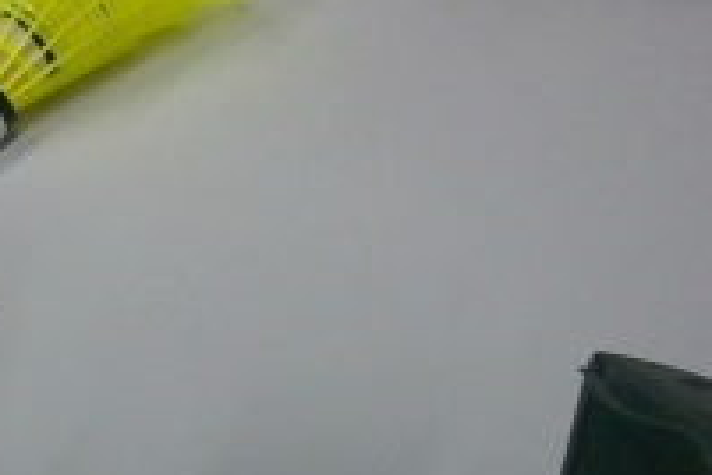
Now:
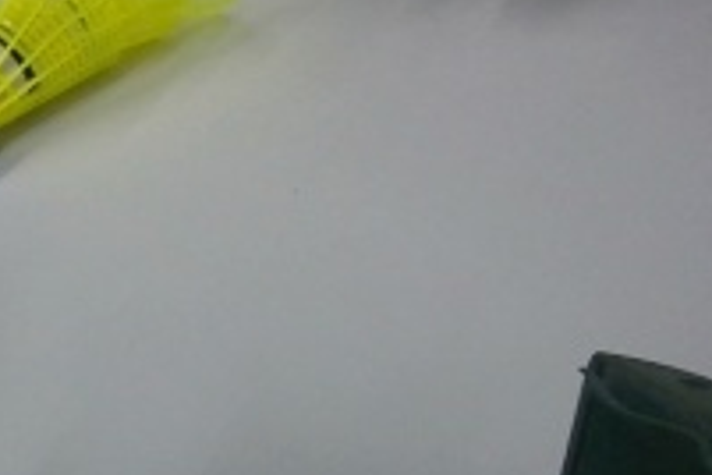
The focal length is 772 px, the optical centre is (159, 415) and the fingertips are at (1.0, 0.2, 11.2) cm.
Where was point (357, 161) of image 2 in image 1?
[366, 149]
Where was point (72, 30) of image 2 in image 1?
[92, 15]
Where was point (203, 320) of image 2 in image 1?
[213, 298]
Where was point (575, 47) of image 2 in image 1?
[585, 43]
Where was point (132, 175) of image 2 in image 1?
[148, 156]
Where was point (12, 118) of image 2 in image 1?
[32, 101]
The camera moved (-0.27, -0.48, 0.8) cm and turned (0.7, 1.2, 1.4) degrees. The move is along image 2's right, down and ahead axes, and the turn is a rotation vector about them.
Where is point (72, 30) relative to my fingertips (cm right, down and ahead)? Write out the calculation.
Match in image 1: (92, 15)
Lens distortion: small
Without the rotation = (92, 15) rotated by (-0.7, -1.2, -1.4) degrees = (67, 28)
Parallax in x = 67 - 72 = -5 px, too small to triangulate
Depth ≈ 26.3 cm
Right of the camera = (x - centre x) * depth / focal length = (72 - 159) * 26.3 / 772 = -3.0 cm
Down from the camera = (y - centre y) * depth / focal length = (30 - 415) * 26.3 / 772 = -13.1 cm
From the fingertips = (right, down, depth) - fingertips = (-3.0, -13.1, 26.3) - (1.0, 0.2, 11.2) = (-4.0, -13.3, 15.1) cm
Between the fingers? no
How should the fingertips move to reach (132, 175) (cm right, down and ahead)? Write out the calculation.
Match in image 1: (148, 156)
Lens distortion: small
Without the rotation = (148, 156) rotated by (-0.7, -1.2, -1.4) degrees = (126, 167)
Parallax in y = 167 - 175 = -8 px, too small to triangulate
Depth ≈ 24.0 cm
Right of the camera = (x - centre x) * depth / focal length = (132 - 159) * 24.0 / 772 = -0.8 cm
Down from the camera = (y - centre y) * depth / focal length = (175 - 415) * 24.0 / 772 = -7.5 cm
From the fingertips = (right, down, depth) - fingertips = (-0.8, -7.5, 24.0) - (1.0, 0.2, 11.2) = (-1.8, -7.7, 12.8) cm
Between the fingers? no
